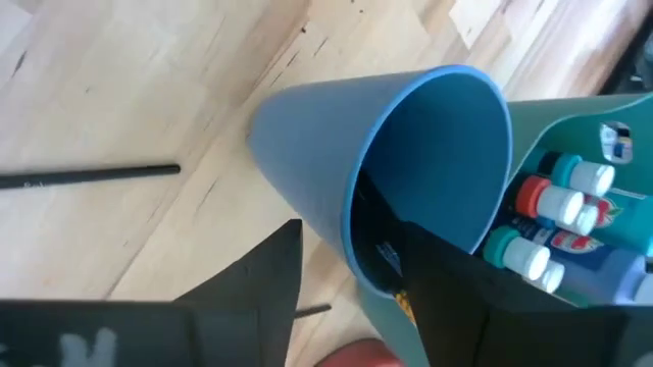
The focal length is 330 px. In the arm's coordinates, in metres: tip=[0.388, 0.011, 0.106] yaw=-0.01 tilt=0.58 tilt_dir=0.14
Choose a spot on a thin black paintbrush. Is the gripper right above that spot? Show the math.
Thin black paintbrush: pixel (39, 178)
Going straight down, the gripper lands at: (266, 187)
Gap right in the picture ≈ -0.095 m
Gap up in the picture ≈ 0.008 m
Picture right, in the arm's axes = (cos(yaw), sin(yaw)) = (cos(-0.01), sin(-0.01)) = (1.000, -0.010)
Picture up, in the arm's axes = (-sin(yaw), cos(yaw)) = (0.010, 1.000)
Move = gap right * picture right + gap up * picture up = -0.095 * (1.000, -0.010) + 0.008 * (0.010, 1.000) = (-0.095, 0.009) m
Target = tip + move = (0.388, 0.011) + (-0.095, 0.009) = (0.293, 0.020) m
Distance to move = sqrt((-0.095)^2 + 0.009^2) = 0.095 m
Lined up (within 0.02 m)? 0.095 >= 0.02, so no
